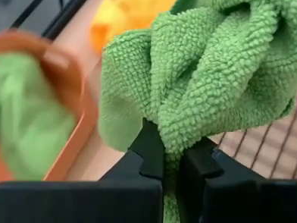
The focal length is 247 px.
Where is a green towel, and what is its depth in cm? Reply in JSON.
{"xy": [187, 128], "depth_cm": 8.0}
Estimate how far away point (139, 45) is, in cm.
10.5
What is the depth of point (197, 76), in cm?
8.5
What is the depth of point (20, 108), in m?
0.360
